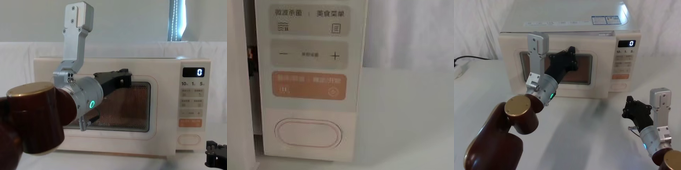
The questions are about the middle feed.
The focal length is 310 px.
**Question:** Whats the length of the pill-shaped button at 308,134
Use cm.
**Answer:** About 5.7 cm.

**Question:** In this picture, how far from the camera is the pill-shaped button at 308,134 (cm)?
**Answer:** About 26.4 cm.

